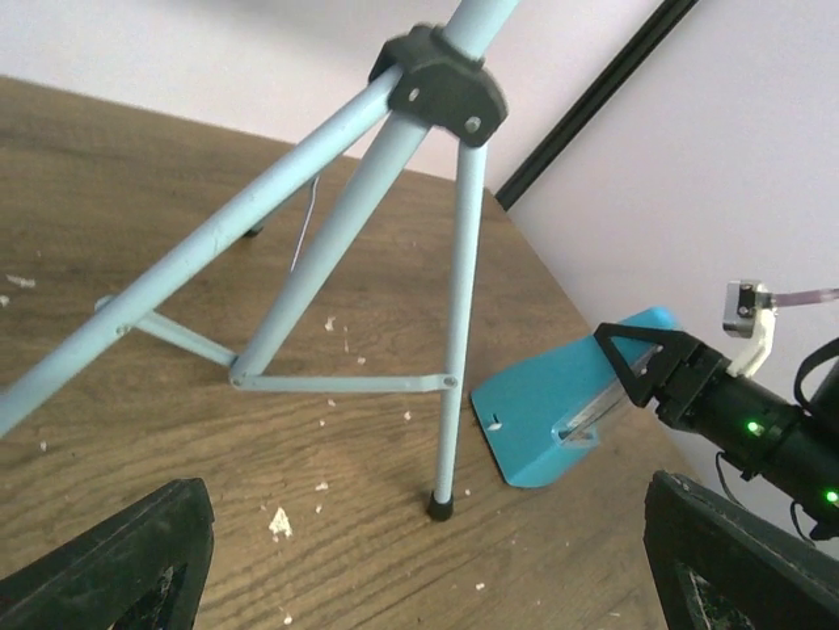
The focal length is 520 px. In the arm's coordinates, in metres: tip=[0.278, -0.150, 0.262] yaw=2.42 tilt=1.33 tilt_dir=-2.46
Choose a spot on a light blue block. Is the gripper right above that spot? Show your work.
Light blue block: at (540, 393)
Going straight down, the gripper lands: below the picture
Gap right in the picture ≈ 0.252 m
Gap up in the picture ≈ 0.271 m
Picture right, in the arm's axes = (cos(yaw), sin(yaw)) = (cos(2.42), sin(2.42)) = (-0.751, 0.661)
Picture up, in the arm's axes = (-sin(yaw), cos(yaw)) = (-0.661, -0.751)
Move = gap right × picture right + gap up × picture up = 0.252 × (-0.751, 0.661) + 0.271 × (-0.661, -0.751) = (-0.368, -0.037) m
New position = tip + move = (0.278, -0.150) + (-0.368, -0.037) = (-0.090, -0.187) m
Length of the move = √((-0.368)² + (-0.037)²) = 0.370 m
Lined up (within 0.02 m)? 0.370 ≥ 0.02, so no
